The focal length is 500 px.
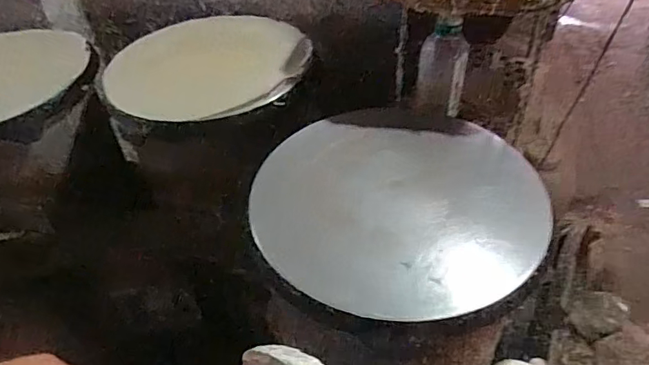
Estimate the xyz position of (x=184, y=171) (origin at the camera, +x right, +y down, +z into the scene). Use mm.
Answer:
(-273, -22, 973)

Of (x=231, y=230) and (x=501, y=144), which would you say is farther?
(x=231, y=230)

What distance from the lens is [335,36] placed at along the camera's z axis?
120.9 centimetres

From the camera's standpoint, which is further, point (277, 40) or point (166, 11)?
point (166, 11)

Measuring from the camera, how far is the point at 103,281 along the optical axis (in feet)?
3.712

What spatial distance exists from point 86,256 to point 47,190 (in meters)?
0.171

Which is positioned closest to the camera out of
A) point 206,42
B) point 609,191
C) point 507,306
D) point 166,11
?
point 507,306

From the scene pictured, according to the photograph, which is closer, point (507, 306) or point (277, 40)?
point (507, 306)

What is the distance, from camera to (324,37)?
3.972 feet

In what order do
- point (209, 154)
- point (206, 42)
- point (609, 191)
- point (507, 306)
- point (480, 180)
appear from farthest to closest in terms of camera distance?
point (609, 191) > point (206, 42) > point (209, 154) > point (480, 180) > point (507, 306)

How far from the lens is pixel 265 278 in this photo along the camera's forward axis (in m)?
1.105

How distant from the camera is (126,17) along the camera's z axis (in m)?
1.273

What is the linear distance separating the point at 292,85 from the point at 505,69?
434 millimetres

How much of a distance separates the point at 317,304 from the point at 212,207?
521mm

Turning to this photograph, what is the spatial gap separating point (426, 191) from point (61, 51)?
0.817m

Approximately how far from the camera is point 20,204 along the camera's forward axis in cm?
102.2

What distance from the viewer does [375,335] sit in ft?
1.768

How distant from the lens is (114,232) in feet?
3.553

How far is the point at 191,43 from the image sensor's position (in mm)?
1030

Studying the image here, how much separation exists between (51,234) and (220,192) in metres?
0.391

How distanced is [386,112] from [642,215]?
1.755m

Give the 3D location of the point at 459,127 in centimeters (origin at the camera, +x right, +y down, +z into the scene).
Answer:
(20.4, -8.4, 76.1)

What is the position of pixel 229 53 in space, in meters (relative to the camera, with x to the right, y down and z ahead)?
(-0.184, -0.249, 0.969)
